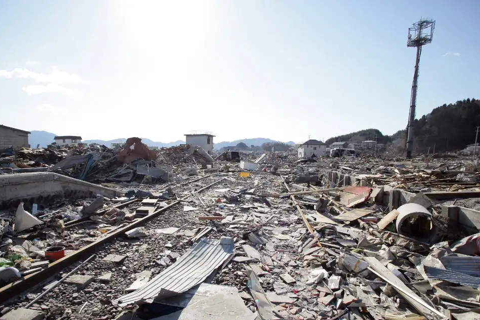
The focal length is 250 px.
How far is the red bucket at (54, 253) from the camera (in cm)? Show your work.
Edge pixels: (44, 253), (64, 253)
Real size: about 36.5 cm
Size in the image = 64 - 44 = 20 px
Depth = focal length * real size / size in the image = 250 * 36.5 / 20 = 456.2 cm
